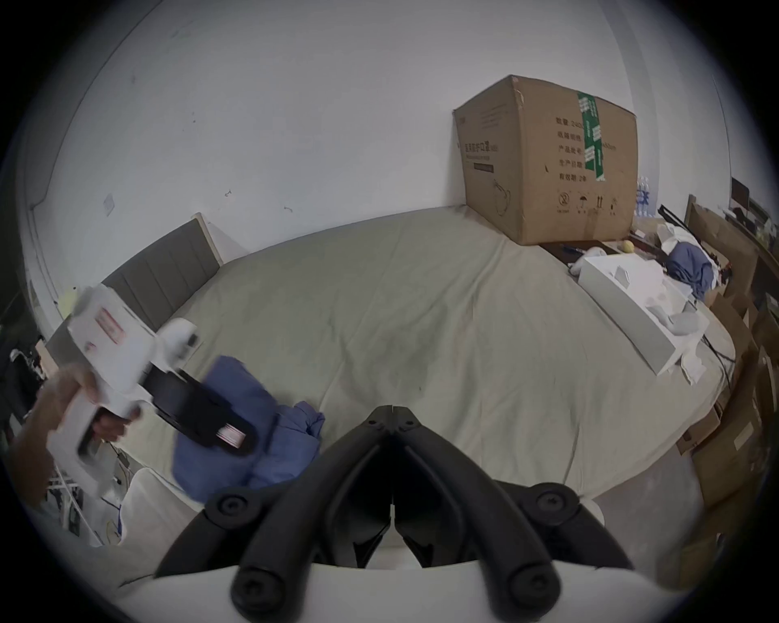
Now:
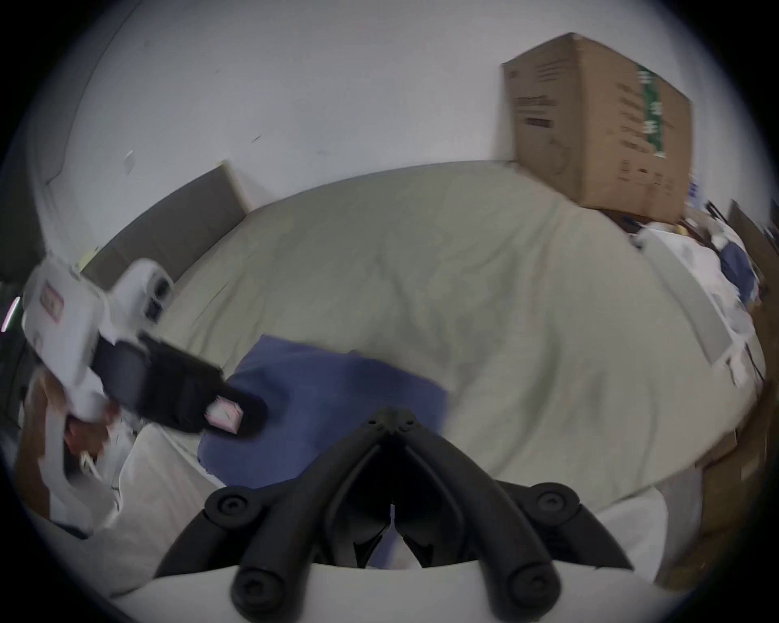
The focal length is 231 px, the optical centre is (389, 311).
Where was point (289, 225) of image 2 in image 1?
[257, 283]
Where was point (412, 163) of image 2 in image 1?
[370, 215]
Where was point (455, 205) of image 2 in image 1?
[400, 260]
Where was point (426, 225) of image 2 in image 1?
[373, 284]
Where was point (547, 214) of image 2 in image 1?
[485, 260]
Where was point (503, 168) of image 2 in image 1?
[454, 214]
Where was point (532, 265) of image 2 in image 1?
[460, 314]
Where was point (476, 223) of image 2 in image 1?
[416, 278]
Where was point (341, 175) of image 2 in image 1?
[306, 230]
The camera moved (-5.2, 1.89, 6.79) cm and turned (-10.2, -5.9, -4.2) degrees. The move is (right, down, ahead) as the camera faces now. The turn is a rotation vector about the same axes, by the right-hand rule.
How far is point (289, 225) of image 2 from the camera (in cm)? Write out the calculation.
Match in image 1: (257, 283)
Lens distortion: too large to triangulate
Estimated depth ≈ 67.0 cm
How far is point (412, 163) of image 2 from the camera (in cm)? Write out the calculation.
Match in image 1: (370, 215)
Lens distortion: too large to triangulate
Estimated depth ≈ 95.6 cm
